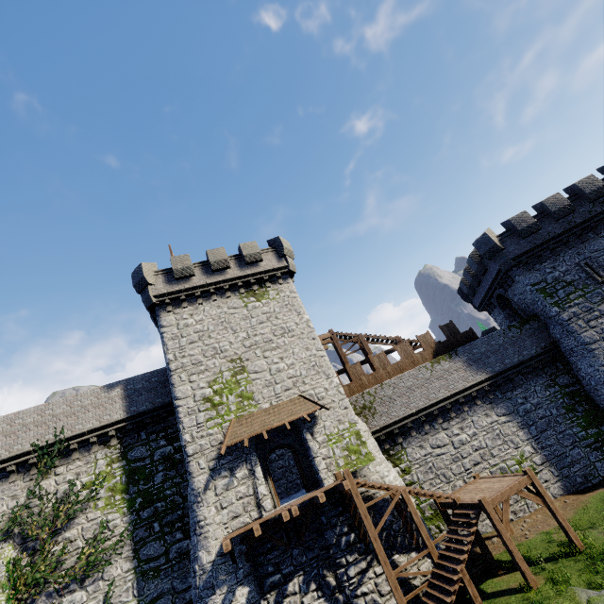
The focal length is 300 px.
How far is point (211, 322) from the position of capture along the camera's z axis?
2039 cm

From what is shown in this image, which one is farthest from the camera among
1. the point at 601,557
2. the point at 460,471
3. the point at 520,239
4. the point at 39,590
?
the point at 520,239

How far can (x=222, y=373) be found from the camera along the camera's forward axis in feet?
61.2

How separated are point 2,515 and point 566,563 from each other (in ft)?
87.5

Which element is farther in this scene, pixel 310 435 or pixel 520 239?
pixel 520 239

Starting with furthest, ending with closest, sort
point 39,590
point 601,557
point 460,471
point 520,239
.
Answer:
point 520,239 > point 460,471 > point 39,590 > point 601,557

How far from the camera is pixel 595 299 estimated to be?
2016 cm

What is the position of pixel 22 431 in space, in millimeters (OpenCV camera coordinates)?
(-16287, 7553, 17578)

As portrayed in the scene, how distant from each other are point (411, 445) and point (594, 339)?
13.6 meters

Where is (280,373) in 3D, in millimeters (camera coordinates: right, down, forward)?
(-1349, 4527, 19188)

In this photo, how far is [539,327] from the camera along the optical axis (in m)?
22.1

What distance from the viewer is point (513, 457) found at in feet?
62.5

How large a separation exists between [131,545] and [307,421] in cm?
1124

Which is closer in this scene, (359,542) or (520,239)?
(359,542)

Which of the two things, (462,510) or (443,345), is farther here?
(443,345)

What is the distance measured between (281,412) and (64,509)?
40.8 feet

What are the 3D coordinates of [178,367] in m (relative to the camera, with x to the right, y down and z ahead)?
(-7.52, 4.00, 18.44)

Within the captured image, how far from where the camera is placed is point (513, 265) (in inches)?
876

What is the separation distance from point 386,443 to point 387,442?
0.16m

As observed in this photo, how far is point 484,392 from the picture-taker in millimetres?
20906

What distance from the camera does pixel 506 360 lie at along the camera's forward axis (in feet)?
70.0

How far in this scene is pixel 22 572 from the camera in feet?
47.9

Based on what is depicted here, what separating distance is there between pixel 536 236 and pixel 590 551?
18.8m
